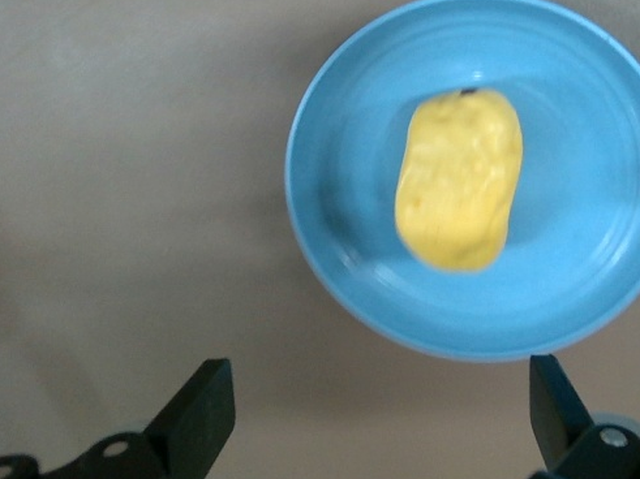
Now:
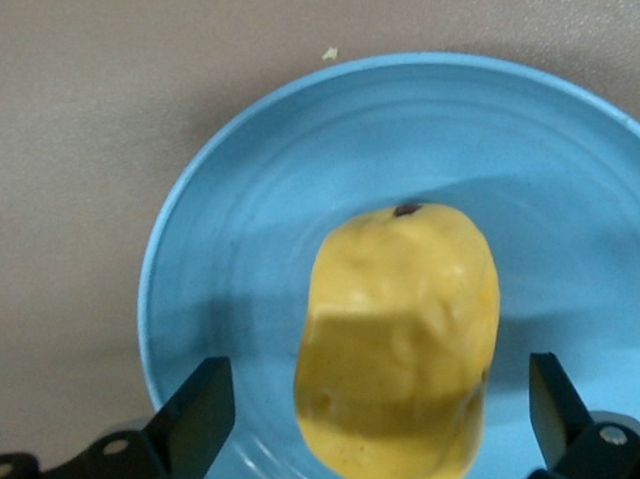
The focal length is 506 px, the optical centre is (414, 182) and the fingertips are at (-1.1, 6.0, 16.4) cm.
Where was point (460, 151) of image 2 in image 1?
[502, 58]
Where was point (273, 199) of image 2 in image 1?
[374, 87]
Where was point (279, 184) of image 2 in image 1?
[379, 77]
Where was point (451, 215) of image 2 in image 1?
[496, 95]
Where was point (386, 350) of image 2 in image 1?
[456, 171]
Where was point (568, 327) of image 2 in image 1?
[564, 179]
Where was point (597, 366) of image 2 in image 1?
[579, 206]
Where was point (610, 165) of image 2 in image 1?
[599, 70]
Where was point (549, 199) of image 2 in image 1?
[558, 92]
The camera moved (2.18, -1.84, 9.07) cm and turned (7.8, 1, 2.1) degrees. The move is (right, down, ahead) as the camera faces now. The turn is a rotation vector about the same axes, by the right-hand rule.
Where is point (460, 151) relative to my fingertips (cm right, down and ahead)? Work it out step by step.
Same point in image 1: (502, 58)
Lens distortion: small
With the camera's turn undone = (502, 58) rotated by (-7.8, -1, -2.1) degrees = (488, 126)
Disparity in x = 488 - 460 = 28 px
Pixels from centre = 488 - 414 = 74 px
Depth = (focal length * move right - pixels from centre * move ahead) / disparity = (506 * 2.18 - 74 * 9.07) / 28 = (1103.08 - 671.18) / 28 = 431.9 / 28 = 15.4 cm
Right of the camera = (x - centre x) * depth / focal length = (460 - 414) * 15.4 / 506 = 1.4 cm
Down from the camera = (y - centre y) * depth / focal length = (151 - 182) * 15.4 / 506 = -0.9 cm
From the fingertips = (right, down, depth) - fingertips = (1.4, -0.9, 15.4) - (-1.1, 6.0, 16.4) = (2.5, -6.9, -1.0) cm
Would closing now pinch that exact spot? no
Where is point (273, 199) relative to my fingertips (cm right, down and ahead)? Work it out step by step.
Same point in image 1: (374, 87)
Lens distortion: small
With the camera's turn undone = (374, 87) rotated by (-7.8, -1, -2.1) degrees = (364, 159)
Disparity in x = 364 - 273 = 91 px
Pixels from centre = 364 - 414 = -50 px
Depth = (focal length * move right - pixels from centre * move ahead) / disparity = (506 * 2.18 - (-50) * 9.07) / 91 = (1103.08 - (-453.5)) / 91 = 1556.58 / 91 = 17.1 cm
Right of the camera = (x - centre x) * depth / focal length = (273 - 414) * 17.1 / 506 = -4.8 cm
Down from the camera = (y - centre y) * depth / focal length = (199 - 182) * 17.1 / 506 = 0.6 cm
From the fingertips = (right, down, depth) - fingertips = (-4.8, 0.6, 17.1) - (-1.1, 6.0, 16.4) = (-3.7, -5.4, 0.7) cm
Would closing now pinch that exact spot? no
